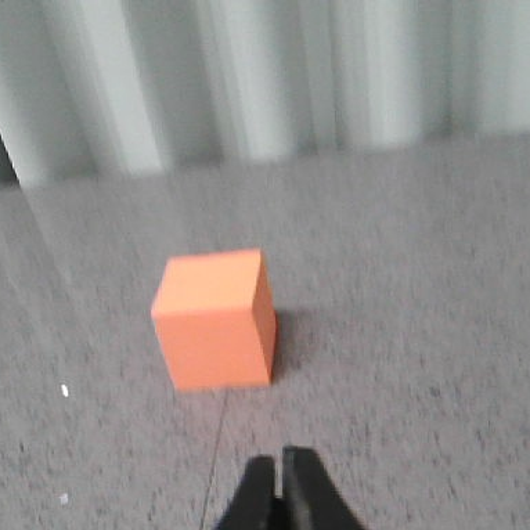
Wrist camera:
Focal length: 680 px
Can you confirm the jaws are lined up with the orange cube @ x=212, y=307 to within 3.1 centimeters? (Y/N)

N.

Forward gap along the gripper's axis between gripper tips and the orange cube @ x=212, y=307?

Roughly 0.266 meters.

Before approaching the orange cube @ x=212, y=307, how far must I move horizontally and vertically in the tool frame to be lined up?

0.036 meters to the left / 0.060 meters down.

